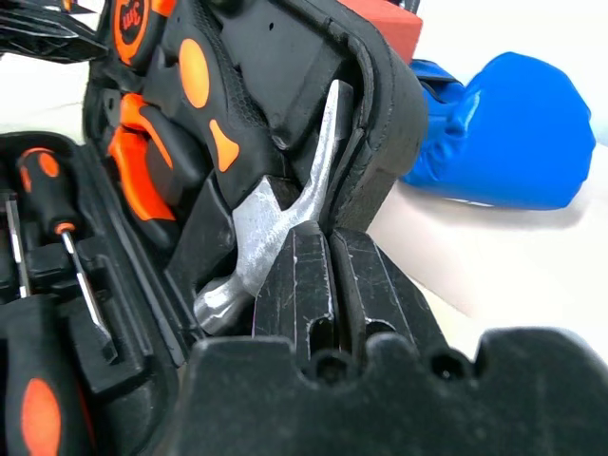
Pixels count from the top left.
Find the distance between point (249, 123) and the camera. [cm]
13.5 cm

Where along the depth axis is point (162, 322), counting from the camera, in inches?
6.1 in

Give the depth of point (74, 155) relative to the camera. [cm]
23.7 cm

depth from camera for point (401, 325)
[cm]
6.3 cm

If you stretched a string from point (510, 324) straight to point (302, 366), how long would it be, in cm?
19.8 cm

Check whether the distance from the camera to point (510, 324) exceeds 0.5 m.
no

